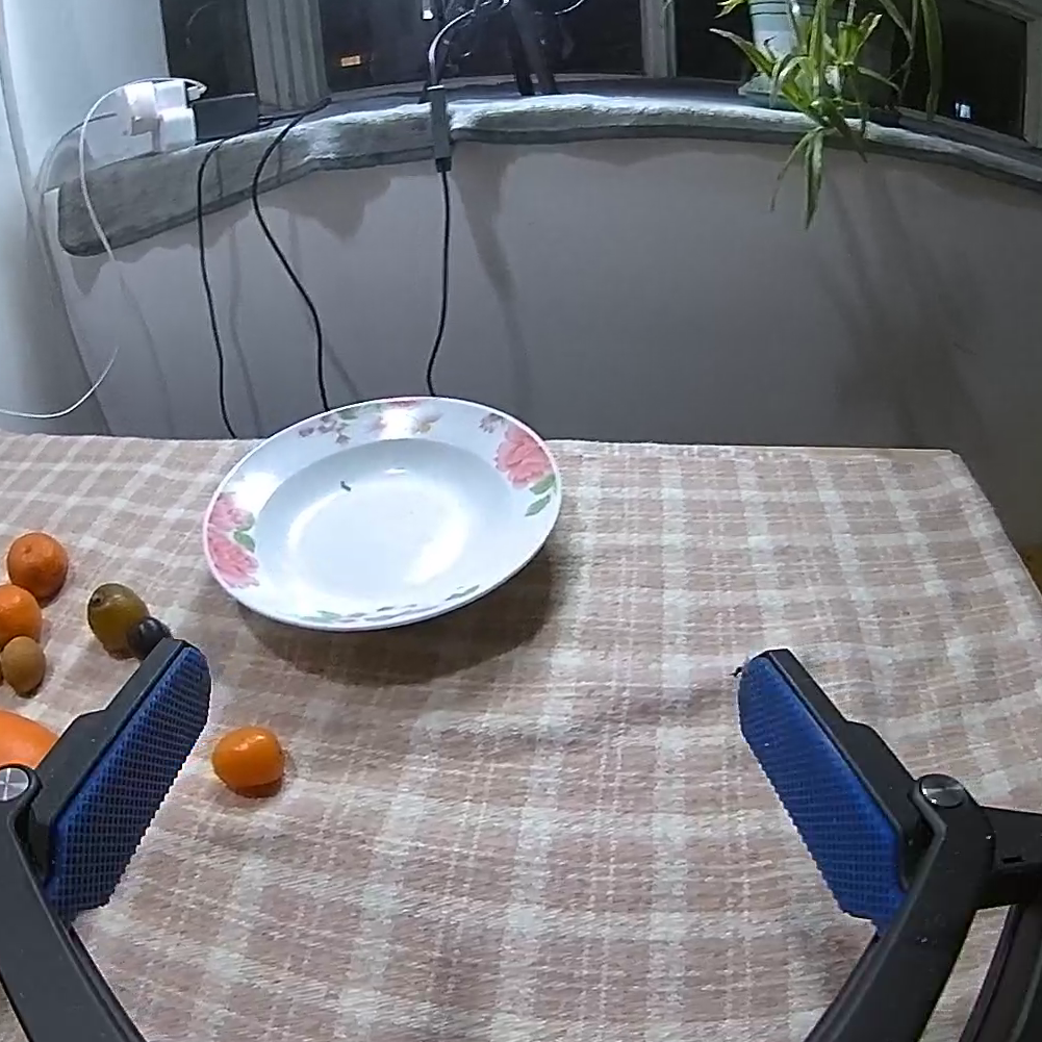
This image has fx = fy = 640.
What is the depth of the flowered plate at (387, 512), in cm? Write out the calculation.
Actual span ≈ 17.7 cm
Edge pixels: (204, 549), (559, 478)
Span in pixels = √((559 - 204)² + (549 - 478)²) = 362 px
Depth = focal length × actual span / span in pixels = 640 × 17.7 / 362 = 31.3 cm
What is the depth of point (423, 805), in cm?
20.8
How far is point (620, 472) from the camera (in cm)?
36.4
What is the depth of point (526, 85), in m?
0.488
